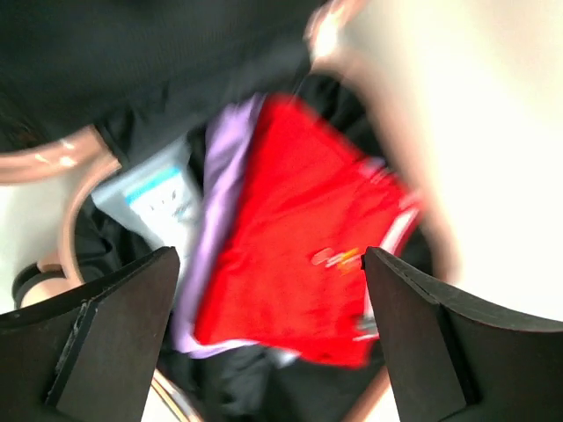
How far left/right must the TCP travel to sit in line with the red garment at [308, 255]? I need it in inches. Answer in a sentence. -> The lateral shift required before the jaws line up with the red garment at [308, 255] is 1.3 in to the right.
